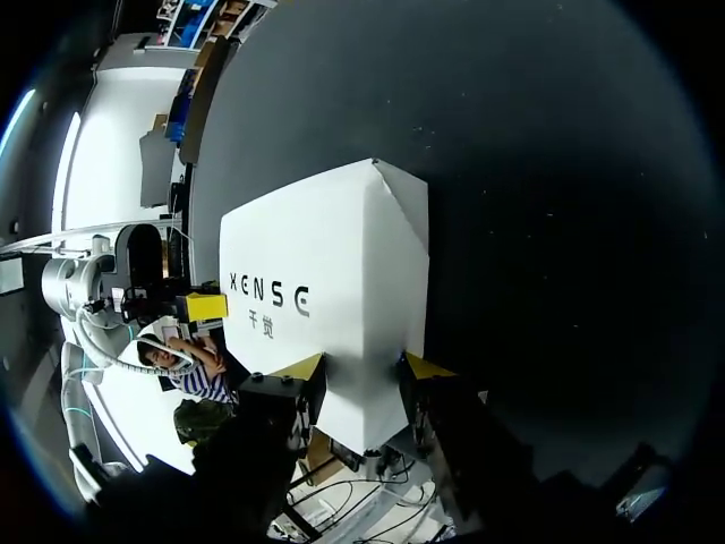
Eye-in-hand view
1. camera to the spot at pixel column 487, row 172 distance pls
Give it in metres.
0.087 m
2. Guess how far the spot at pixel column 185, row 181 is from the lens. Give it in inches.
37.8 in
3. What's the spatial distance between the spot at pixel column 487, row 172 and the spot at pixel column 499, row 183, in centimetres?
0.7 cm
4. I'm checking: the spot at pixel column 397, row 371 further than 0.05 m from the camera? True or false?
true
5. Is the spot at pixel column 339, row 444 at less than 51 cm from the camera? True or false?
false
